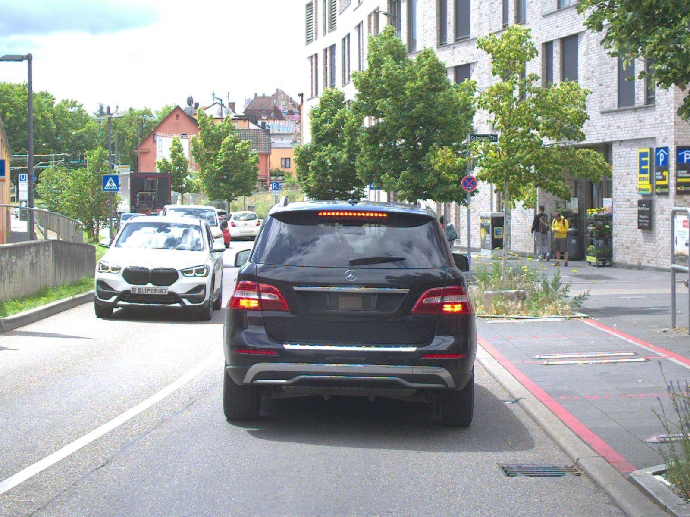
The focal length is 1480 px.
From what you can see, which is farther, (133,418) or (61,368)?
(61,368)

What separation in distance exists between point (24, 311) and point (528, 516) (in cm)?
1550

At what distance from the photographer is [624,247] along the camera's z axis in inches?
1704

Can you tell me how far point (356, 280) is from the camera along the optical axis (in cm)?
1038

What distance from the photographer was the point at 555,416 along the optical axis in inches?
475

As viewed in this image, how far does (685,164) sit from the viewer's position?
38571 millimetres

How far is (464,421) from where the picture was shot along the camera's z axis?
10818 mm

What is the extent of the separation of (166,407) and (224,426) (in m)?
1.46

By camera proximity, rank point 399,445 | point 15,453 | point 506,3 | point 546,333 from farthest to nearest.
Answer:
point 506,3, point 546,333, point 399,445, point 15,453

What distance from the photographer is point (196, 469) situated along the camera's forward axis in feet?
30.7

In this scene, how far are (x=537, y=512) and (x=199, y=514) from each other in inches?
74.5

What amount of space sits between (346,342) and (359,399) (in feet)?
1.58

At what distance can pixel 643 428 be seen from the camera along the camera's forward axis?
36.9 feet

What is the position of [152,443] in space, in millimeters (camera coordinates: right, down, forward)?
(-1347, 1289, 10328)

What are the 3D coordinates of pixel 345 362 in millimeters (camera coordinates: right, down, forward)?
(1, 710, 10136)

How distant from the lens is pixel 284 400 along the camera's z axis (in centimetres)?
1117

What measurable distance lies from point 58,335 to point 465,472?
424 inches

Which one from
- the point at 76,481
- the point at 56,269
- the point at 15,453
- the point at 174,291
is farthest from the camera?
the point at 56,269

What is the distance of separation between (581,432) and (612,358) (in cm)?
549

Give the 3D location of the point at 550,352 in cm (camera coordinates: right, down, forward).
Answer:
(241, 109, 1735)

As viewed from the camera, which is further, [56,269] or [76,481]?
[56,269]

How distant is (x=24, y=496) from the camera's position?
27.4 ft
